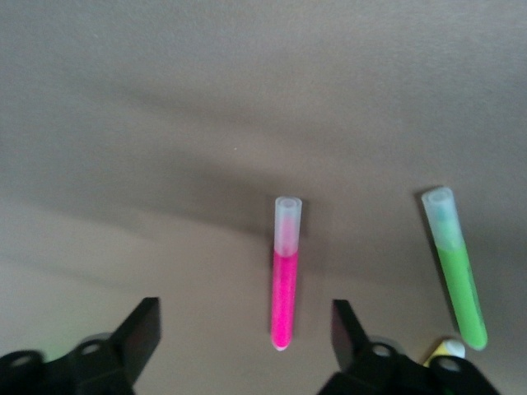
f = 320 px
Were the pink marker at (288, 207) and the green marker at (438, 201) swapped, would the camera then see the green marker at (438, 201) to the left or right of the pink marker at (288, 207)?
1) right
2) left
2) left
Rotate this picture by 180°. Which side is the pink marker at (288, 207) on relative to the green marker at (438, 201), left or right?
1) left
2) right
2) right
